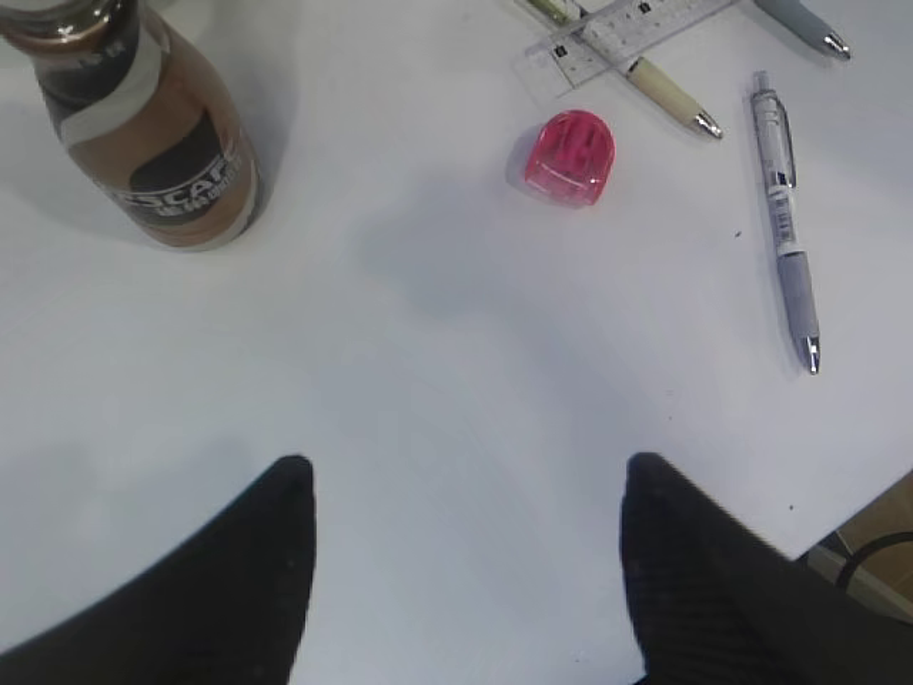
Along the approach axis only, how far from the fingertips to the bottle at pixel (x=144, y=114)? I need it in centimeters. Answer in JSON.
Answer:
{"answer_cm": 12.3}
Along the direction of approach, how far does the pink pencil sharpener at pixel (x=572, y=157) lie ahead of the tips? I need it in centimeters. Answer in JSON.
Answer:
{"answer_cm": 22.4}
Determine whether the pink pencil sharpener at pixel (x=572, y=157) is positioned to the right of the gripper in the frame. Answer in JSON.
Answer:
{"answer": true}
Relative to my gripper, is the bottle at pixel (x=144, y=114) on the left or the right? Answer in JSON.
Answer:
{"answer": "left"}
